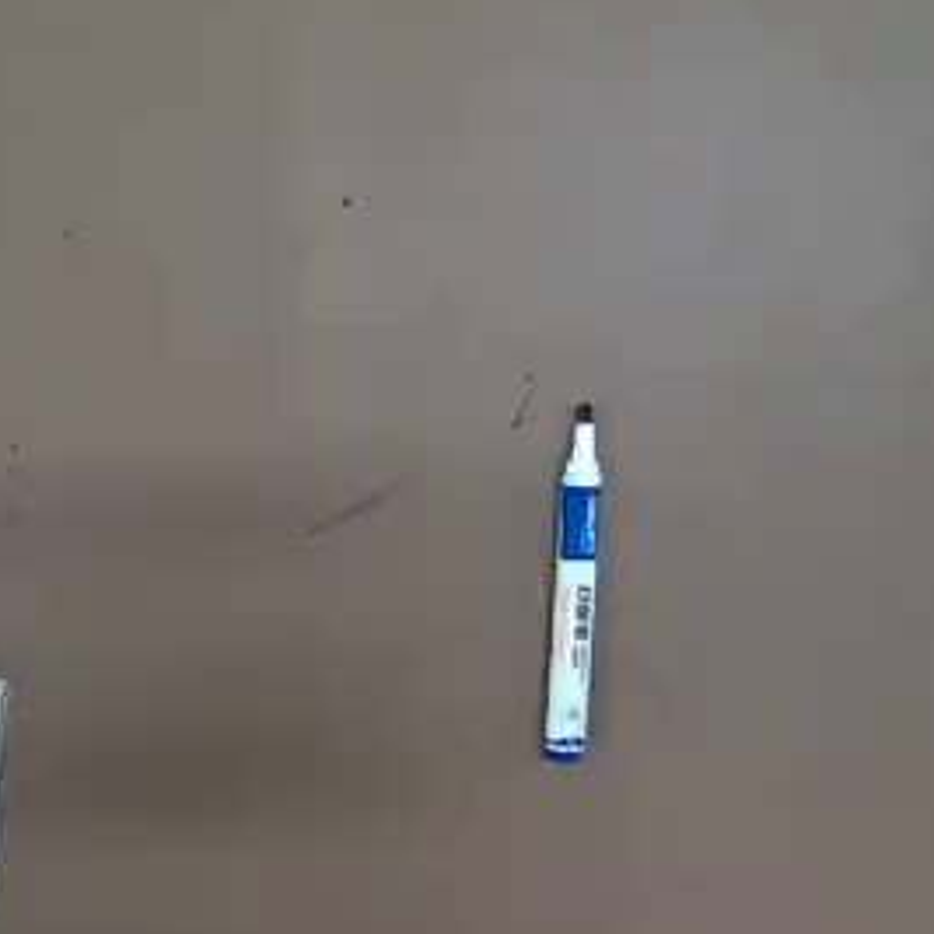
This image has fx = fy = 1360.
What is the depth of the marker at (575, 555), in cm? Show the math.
Actual size ≈ 13.6 cm
Opposite edges: (565, 761), (584, 405)
Size in pixels = √((584 − 565)² + (761 − 405)²) = 357 px
Depth = focal length × actual size / size in pixels = 1360 × 13.6 / 357 = 51.8 cm
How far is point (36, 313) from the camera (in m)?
0.50
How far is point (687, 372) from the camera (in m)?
0.51
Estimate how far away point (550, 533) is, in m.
0.52
